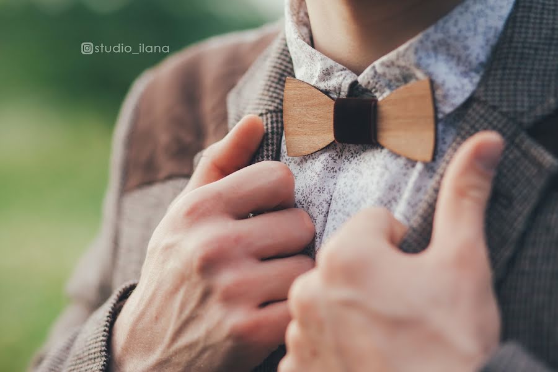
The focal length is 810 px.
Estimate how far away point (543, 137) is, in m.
0.522
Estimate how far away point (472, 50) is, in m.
0.549
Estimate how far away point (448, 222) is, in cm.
48.3
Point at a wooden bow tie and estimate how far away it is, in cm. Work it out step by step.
Pixel: (361, 119)
Edges: (283, 117), (435, 123)
Span in pixels = √((435 - 283)² + (123 - 117)²) = 152 px
Physical span ≈ 10.6 cm
Distance = focal length · physical span / span in pixels = 810 · 10.6 / 152 = 56.5 cm
